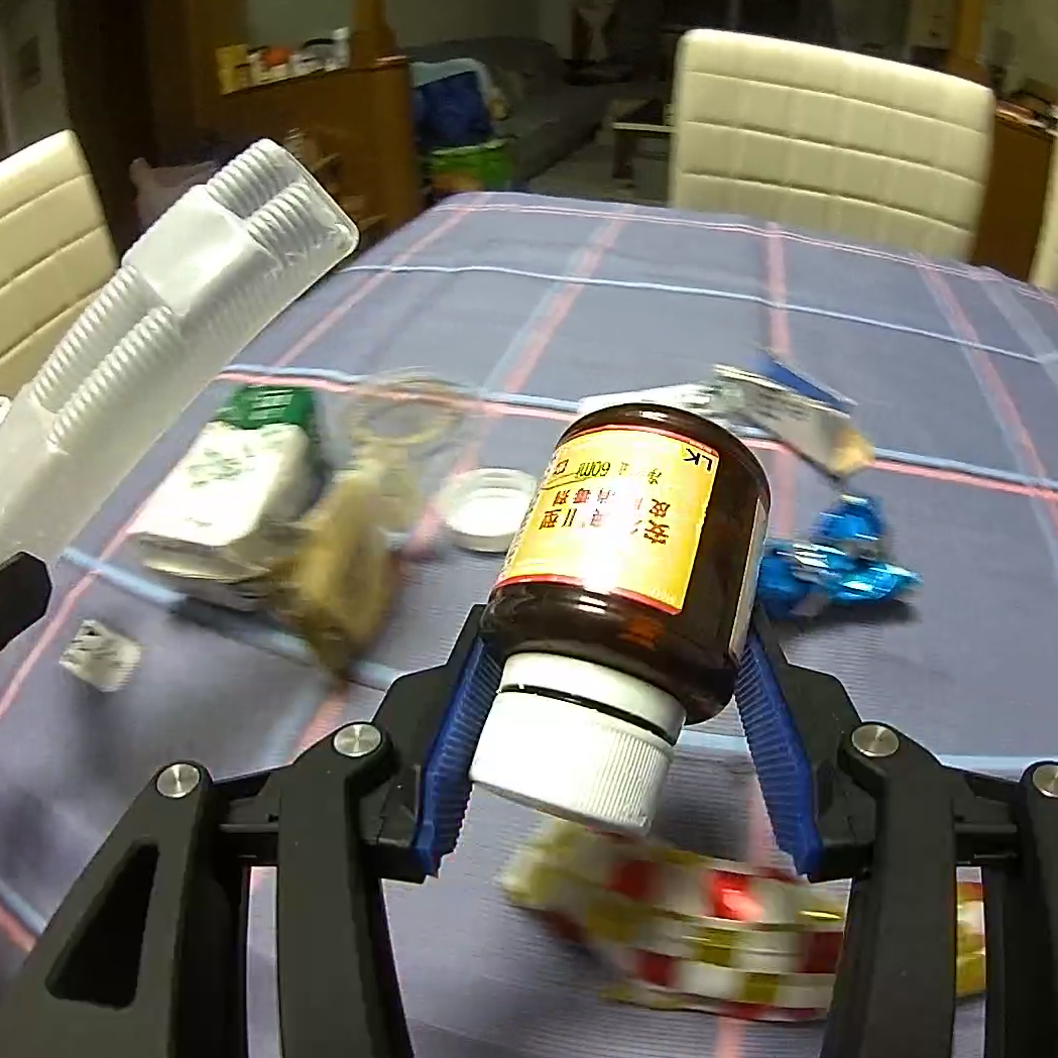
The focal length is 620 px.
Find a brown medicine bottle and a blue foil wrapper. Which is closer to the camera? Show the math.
Brown medicine bottle: pixel (619, 605), depth ≈ 8.6 cm
Blue foil wrapper: pixel (838, 564), depth ≈ 21.7 cm
Comparison: 8.6 < 21.7
Closer to the camera: brown medicine bottle
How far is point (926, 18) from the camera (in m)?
3.187
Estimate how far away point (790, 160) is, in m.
0.666
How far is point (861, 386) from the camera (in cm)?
35.7
